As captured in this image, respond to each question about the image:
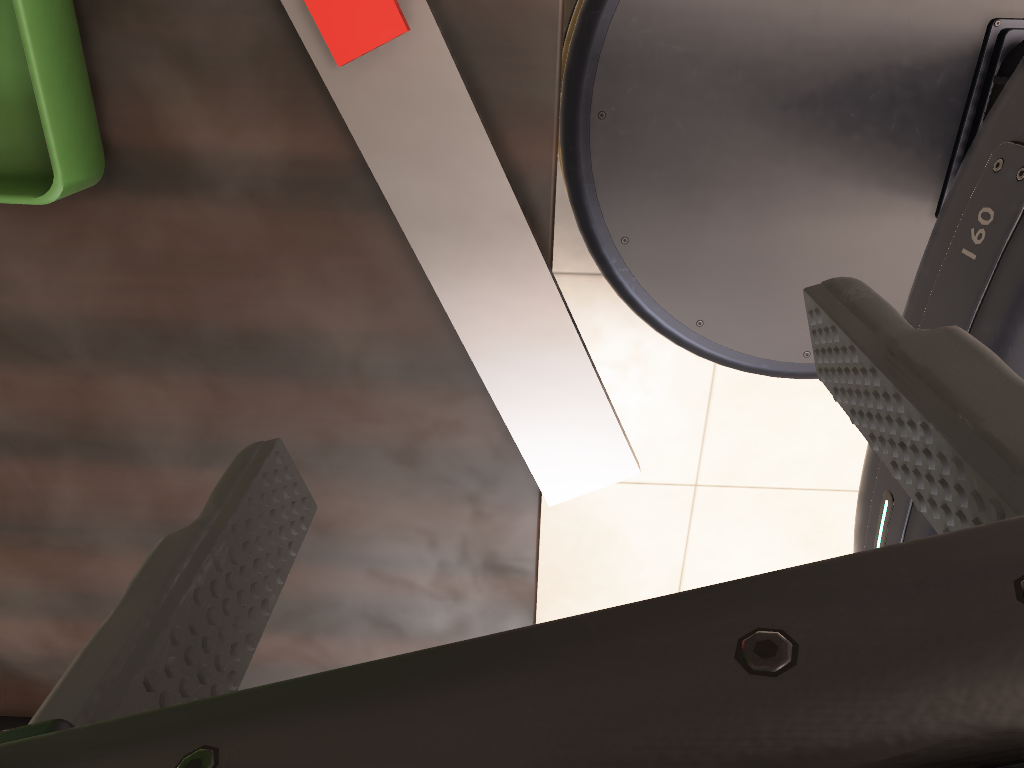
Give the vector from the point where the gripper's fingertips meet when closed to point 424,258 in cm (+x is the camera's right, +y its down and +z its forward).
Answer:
(-3.6, -4.9, 10.4)

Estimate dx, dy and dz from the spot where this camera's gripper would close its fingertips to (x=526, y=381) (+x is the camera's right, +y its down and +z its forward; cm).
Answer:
(0.0, -0.6, 12.5)

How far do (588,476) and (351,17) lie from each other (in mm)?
183

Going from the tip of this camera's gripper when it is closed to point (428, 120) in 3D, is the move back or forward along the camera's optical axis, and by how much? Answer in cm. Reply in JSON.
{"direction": "forward", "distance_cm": 8.4}

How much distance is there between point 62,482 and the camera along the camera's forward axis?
31.8 centimetres

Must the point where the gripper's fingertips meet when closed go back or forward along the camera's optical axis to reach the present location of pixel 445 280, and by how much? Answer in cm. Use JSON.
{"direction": "forward", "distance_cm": 10.8}

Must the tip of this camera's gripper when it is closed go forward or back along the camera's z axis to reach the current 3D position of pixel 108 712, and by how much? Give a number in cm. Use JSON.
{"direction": "back", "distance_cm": 5.8}

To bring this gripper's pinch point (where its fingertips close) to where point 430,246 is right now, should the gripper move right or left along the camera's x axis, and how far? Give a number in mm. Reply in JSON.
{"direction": "left", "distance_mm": 34}

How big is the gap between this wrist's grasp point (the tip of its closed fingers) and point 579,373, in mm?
124

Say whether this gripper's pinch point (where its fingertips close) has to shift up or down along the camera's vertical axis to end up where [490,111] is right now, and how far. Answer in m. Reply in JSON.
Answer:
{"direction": "up", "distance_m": 0.094}

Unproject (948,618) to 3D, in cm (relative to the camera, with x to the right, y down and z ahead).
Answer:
(3.2, 1.7, 5.5)

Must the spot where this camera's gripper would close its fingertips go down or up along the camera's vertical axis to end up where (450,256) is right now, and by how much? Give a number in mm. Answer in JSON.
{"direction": "up", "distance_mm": 49}

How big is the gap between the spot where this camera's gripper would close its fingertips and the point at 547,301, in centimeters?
11.5

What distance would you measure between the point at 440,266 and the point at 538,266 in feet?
0.11

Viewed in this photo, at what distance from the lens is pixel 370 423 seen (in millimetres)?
300

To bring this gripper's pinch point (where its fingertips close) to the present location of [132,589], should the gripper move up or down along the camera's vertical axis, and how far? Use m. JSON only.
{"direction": "down", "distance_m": 0.029}

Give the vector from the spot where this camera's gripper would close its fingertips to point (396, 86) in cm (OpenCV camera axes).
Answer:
(-4.2, -9.9, 7.9)

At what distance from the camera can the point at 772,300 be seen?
821 millimetres

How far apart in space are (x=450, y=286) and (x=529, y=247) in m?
0.03

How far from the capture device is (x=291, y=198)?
0.26m
